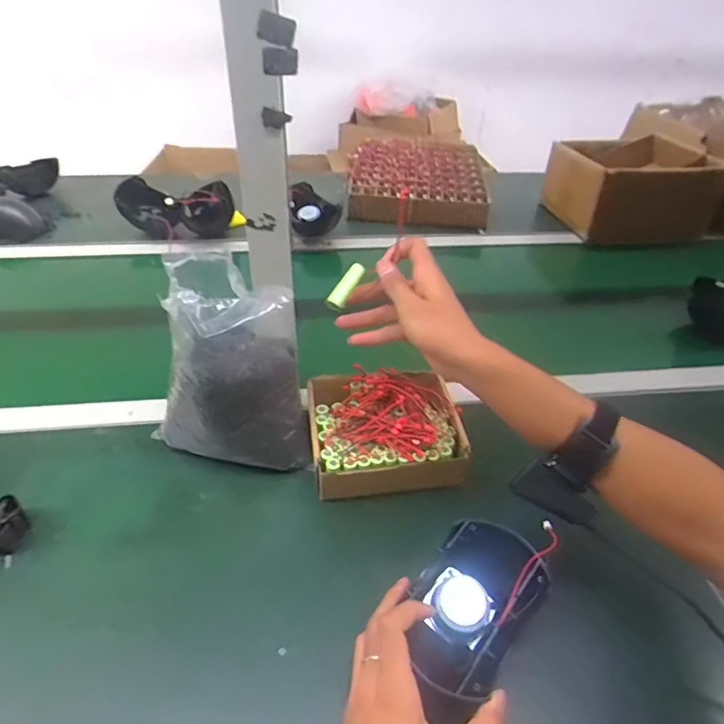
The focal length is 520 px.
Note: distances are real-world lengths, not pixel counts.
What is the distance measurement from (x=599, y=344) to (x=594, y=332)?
0.037m

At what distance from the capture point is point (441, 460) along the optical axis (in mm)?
538

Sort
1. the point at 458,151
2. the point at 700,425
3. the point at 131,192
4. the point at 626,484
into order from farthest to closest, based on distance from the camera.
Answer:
the point at 458,151 → the point at 131,192 → the point at 700,425 → the point at 626,484

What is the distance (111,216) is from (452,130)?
147.8 centimetres

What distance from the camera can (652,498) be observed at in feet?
1.348

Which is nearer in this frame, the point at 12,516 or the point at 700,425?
the point at 12,516

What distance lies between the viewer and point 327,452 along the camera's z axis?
536 mm

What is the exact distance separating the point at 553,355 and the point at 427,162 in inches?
22.30

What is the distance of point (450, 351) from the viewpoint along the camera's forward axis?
45.2 centimetres

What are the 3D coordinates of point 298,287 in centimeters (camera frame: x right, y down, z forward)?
(-13.1, -15.4, 107.3)

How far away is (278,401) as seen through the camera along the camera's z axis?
537 millimetres

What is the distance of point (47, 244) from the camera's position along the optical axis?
0.967 m

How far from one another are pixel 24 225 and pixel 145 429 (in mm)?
640

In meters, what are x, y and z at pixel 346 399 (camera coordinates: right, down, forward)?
(-0.018, 0.044, 0.607)

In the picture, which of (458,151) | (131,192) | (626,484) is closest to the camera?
(626,484)

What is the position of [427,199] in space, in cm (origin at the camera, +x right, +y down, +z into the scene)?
(13.5, -33.3, 106.6)

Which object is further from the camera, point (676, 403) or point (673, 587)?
point (676, 403)

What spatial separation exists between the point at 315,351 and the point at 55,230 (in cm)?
57.1

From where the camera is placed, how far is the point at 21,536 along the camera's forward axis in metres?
0.504

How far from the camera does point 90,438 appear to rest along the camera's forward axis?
611mm

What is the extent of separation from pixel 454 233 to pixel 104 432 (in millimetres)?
757

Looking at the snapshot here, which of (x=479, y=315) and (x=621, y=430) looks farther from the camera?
(x=479, y=315)

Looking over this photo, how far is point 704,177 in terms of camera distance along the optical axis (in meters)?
0.901
